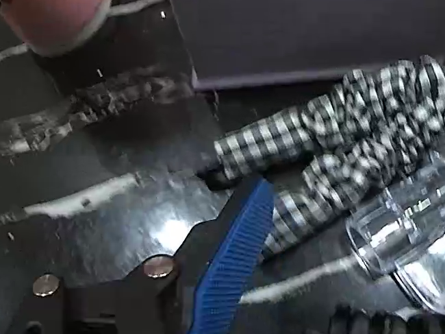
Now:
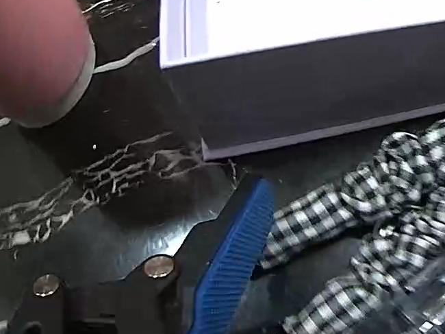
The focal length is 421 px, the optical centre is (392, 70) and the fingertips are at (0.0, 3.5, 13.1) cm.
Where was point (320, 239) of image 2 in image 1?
[280, 156]
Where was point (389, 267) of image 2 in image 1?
[334, 182]
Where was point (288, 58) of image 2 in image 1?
out of view
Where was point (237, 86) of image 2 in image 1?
[231, 18]
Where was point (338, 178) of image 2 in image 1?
[301, 103]
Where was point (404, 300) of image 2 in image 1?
[348, 221]
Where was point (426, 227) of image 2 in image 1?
[370, 150]
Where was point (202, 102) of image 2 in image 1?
[199, 31]
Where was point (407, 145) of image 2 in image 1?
[363, 80]
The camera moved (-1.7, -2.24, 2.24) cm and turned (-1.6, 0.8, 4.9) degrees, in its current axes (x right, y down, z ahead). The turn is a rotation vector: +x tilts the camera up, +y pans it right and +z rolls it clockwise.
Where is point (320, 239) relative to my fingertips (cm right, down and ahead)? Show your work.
Same point in image 1: (280, 156)
Lens distortion: too large to triangulate
Estimated depth: about 12.2 cm
Right of the camera: about -2.2 cm
Down from the camera: about 5.2 cm
From the fingertips = (right, down, depth) - fingertips = (-2.2, 5.2, 12.2) - (0.0, 3.5, 13.1) = (-2.2, 1.7, -0.9) cm
Between the fingers? maybe
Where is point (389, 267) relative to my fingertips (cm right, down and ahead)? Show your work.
Same point in image 1: (334, 182)
Lens distortion: too large to triangulate
Estimated depth: about 11.2 cm
Right of the camera: about -0.1 cm
Down from the camera: about 5.7 cm
From the fingertips = (right, down, depth) - fingertips = (-0.1, 5.7, 11.2) - (0.0, 3.5, 13.1) = (-0.1, 2.2, -1.9) cm
Between the fingers? maybe
